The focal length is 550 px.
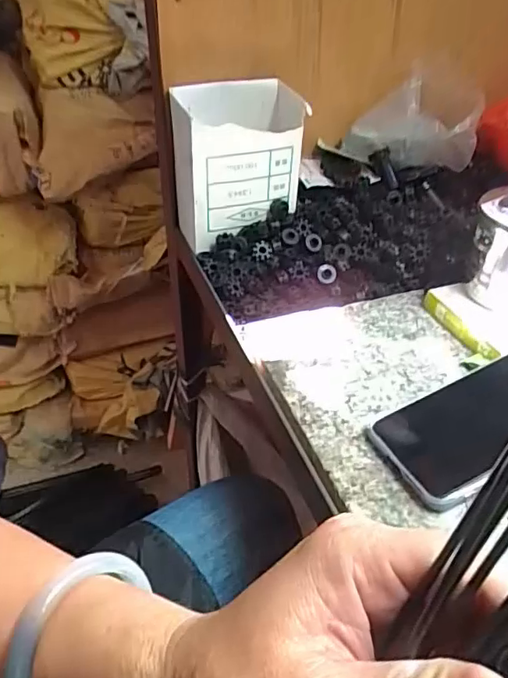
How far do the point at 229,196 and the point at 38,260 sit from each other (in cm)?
64.1

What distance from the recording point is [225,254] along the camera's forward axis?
0.56 meters

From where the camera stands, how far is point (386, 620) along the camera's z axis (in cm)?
15.9

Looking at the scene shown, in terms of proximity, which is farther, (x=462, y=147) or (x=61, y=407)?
(x=61, y=407)

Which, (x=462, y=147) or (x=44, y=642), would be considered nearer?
(x=44, y=642)

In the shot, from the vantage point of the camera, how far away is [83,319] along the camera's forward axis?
1.25 meters

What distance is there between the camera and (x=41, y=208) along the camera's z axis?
1.07 m

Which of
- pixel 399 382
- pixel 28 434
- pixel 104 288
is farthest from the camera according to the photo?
pixel 28 434

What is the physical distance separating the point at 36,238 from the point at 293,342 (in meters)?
0.77

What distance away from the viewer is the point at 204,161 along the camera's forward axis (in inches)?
20.36

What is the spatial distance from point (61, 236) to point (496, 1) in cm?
81.9

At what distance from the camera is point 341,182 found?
58.3 centimetres

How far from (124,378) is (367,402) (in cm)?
101.4

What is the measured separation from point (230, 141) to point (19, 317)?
777 mm

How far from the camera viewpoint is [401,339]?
0.46 meters

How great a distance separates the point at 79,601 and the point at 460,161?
0.58 meters

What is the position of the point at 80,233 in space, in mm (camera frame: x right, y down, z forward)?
(-348, -212, 1103)

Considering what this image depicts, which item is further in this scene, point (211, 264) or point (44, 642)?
point (211, 264)

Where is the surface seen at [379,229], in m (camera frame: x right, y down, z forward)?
(0.131, -0.114, 0.574)

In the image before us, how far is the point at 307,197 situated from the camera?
1.927ft

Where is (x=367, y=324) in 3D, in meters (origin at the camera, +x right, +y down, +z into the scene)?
(0.099, -0.013, 0.480)

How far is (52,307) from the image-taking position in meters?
1.11

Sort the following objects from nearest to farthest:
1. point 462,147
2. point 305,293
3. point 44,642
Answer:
point 44,642 → point 305,293 → point 462,147
